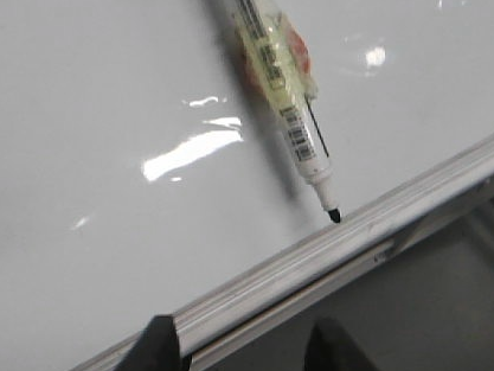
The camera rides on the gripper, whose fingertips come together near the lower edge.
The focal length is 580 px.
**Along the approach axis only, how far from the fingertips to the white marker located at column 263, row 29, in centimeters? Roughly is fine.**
13 cm ahead.

